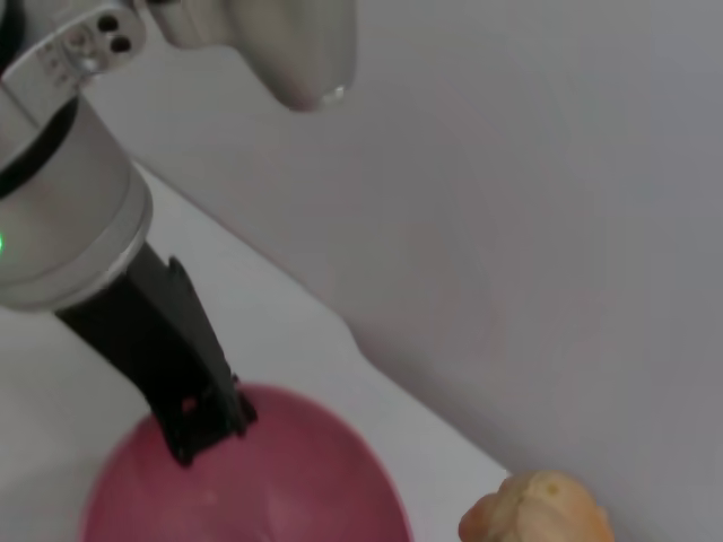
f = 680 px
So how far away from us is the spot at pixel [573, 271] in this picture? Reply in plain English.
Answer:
It's 435 mm away.
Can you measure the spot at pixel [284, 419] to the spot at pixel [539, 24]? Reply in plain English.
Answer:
272 mm
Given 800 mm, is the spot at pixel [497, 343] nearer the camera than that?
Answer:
Yes
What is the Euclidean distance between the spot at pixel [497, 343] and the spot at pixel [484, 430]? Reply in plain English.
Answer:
I'd say 76 mm.
